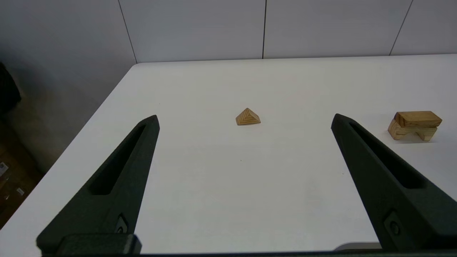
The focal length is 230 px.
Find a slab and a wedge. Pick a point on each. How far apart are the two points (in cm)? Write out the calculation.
Slab: pixel (418, 119), depth ~ 38.9 cm
Wedge: pixel (248, 117), depth ~ 46.0 cm
Offset across the image ~ 28.5 cm
Depth offset = 46.0 - 38.9 = 7.1 cm
Distance = sqrt(offset across the image**2 + depth offset**2) = sqrt(28.5**2 + 7.1**2) = 29.4 cm
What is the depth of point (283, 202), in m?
0.33
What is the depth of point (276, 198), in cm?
33.1
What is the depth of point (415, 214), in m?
0.07
